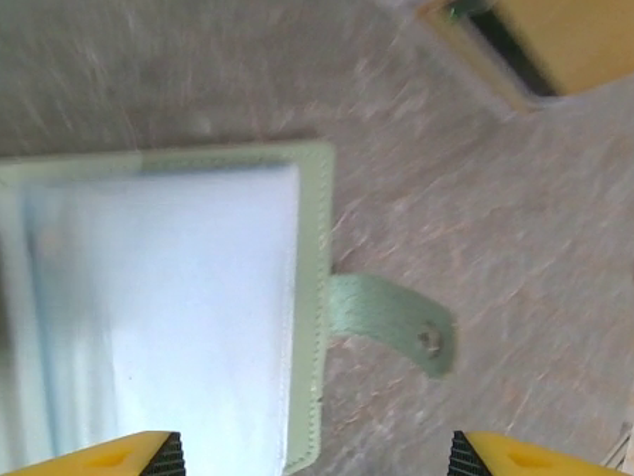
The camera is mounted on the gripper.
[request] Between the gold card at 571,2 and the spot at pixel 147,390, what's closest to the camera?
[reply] The spot at pixel 147,390, it seems.
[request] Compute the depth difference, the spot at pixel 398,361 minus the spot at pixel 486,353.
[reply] Something like -62mm.
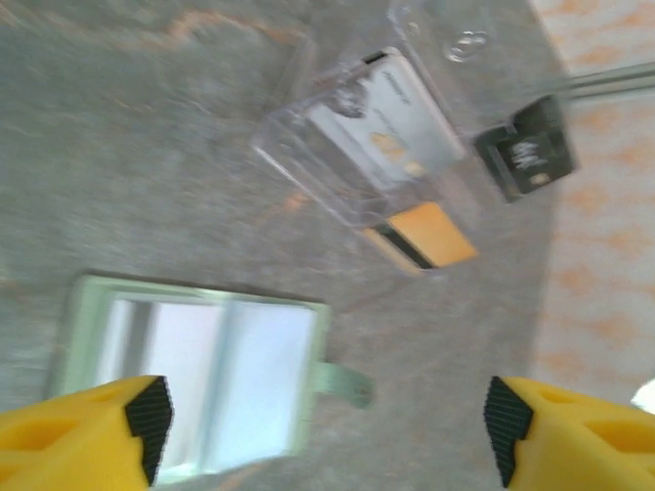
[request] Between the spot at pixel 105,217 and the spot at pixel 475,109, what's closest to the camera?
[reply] The spot at pixel 105,217, it seems.
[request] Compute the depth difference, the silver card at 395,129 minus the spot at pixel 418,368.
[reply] Something like -154mm.
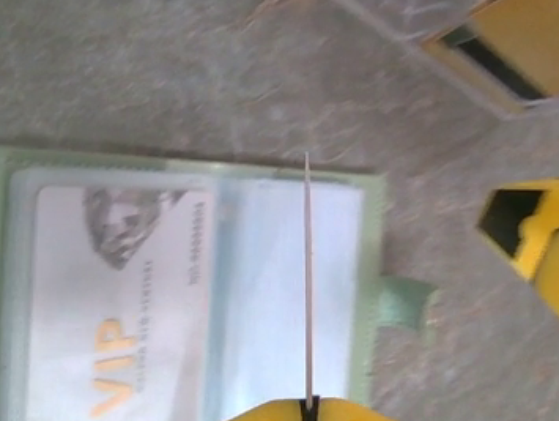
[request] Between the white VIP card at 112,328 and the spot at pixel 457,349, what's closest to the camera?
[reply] The white VIP card at 112,328, it seems.
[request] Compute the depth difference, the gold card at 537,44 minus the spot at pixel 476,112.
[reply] Something like -39mm.
